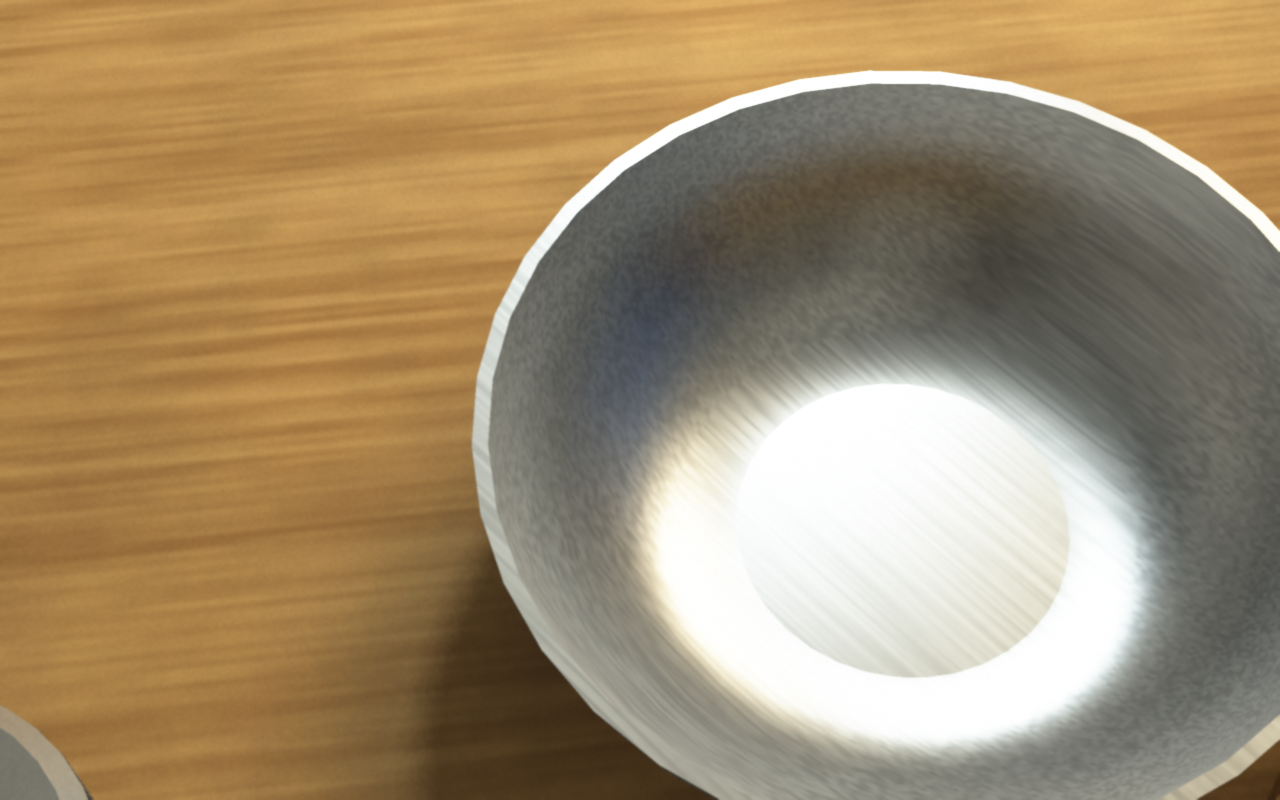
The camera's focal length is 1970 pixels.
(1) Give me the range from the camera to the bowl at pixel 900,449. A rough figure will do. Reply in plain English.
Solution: Approximately 0.41 m.
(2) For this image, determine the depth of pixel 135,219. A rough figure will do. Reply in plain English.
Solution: Depth: 0.45 m.
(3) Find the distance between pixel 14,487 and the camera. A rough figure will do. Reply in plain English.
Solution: Roughly 0.42 m from the viewpoint.
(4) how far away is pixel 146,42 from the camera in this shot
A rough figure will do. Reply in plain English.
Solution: It's roughly 0.48 m from the lens.
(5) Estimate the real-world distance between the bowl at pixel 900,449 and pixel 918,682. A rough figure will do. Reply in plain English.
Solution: They're about 0.05 m apart.
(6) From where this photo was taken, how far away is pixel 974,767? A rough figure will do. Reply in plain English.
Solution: Pixel 974,767 sits about 0.37 m away.
